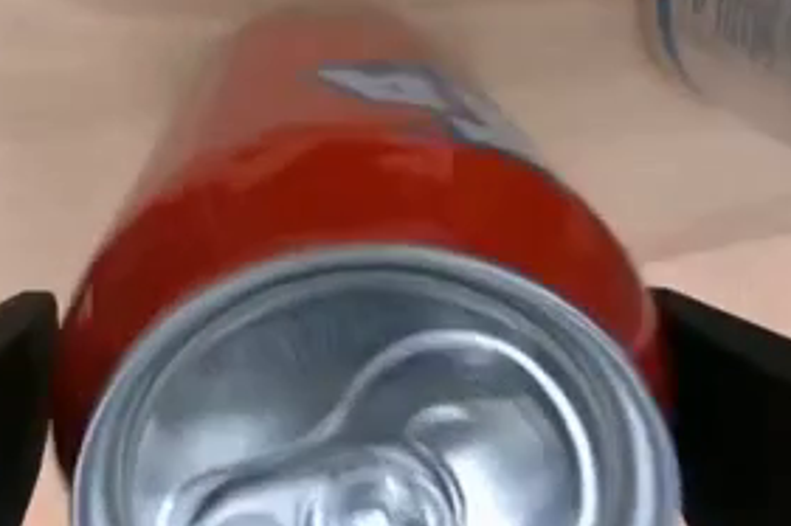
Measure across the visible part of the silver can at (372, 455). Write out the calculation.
True size: about 5.2 cm
Endpoints: (83, 455), (671, 455)
Size in pixels = 671 - 83 = 588 px
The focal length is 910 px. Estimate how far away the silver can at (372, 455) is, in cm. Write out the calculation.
Depth = focal length * true size / size in pixels = 910 * 5.2 / 588 = 8.0 cm
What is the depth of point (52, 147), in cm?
21.0
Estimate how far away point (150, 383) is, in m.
0.081
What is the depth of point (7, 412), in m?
0.090
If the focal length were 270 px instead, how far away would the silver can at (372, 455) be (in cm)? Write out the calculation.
Depth = focal length * true size / size in pixels = 270 * 5.2 / 588 = 2.4 cm
